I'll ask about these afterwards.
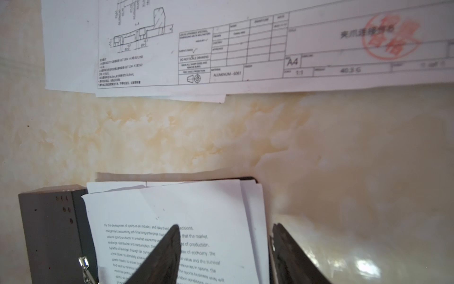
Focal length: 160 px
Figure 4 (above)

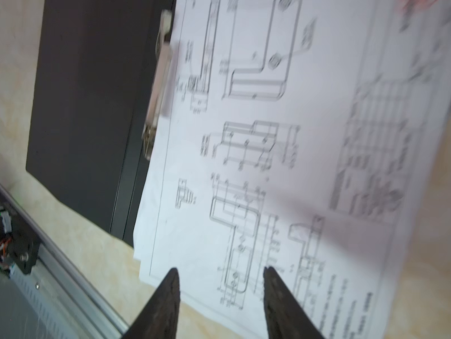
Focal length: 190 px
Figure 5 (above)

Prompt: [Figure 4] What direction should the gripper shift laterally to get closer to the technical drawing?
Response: left

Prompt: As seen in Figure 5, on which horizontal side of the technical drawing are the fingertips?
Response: left

